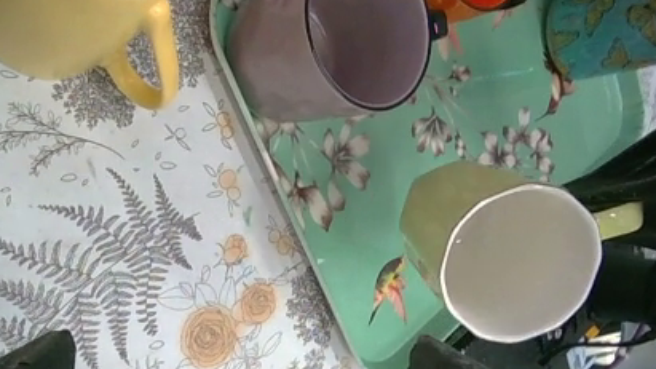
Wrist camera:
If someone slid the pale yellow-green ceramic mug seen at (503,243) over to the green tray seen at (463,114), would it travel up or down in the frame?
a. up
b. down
a
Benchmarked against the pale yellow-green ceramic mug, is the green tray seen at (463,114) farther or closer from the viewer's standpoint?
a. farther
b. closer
a
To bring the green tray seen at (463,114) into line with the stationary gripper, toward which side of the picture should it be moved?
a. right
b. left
b
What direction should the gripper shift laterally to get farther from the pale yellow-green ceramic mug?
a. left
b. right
a
